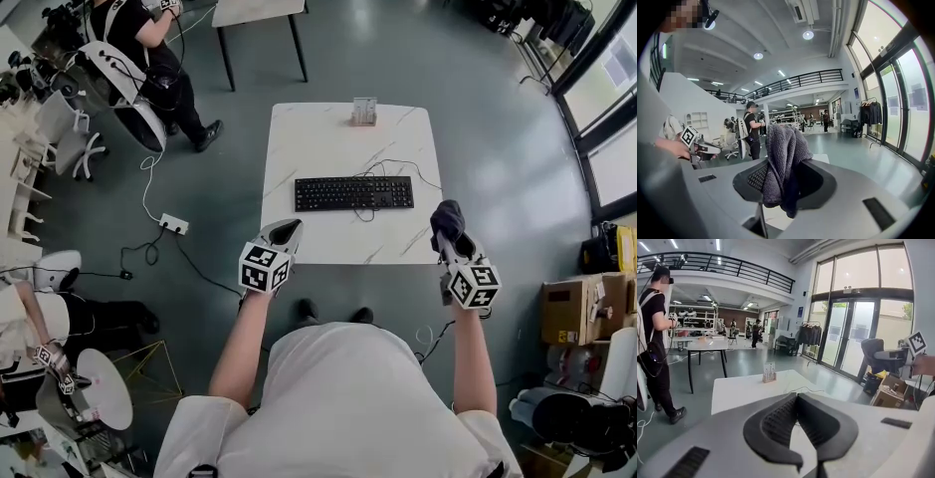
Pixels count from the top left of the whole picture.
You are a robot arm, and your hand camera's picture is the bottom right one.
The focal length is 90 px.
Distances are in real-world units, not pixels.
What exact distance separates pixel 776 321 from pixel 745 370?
10.633 ft

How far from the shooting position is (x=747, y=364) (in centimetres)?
270.9

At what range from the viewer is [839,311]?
2576 millimetres

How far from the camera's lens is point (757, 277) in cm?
302.6

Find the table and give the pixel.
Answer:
(742,386)

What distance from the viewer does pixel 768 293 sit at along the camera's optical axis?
3405 millimetres

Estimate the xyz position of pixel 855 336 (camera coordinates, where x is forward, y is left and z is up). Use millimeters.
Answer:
(2249, -2038, 612)

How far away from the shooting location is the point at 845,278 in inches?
83.55

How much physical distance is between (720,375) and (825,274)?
489.3 centimetres

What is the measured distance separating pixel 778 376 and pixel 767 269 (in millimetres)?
4543

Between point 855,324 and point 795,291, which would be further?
point 795,291

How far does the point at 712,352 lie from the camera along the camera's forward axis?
2949 mm

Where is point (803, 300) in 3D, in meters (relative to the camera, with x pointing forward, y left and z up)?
(3.466, -0.717, 2.462)

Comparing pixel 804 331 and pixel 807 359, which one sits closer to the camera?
pixel 804 331

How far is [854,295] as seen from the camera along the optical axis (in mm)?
2011

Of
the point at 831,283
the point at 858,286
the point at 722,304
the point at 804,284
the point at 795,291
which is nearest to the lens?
the point at 858,286

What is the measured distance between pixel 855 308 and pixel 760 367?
334.2 cm

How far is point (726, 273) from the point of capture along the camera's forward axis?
2.42 meters
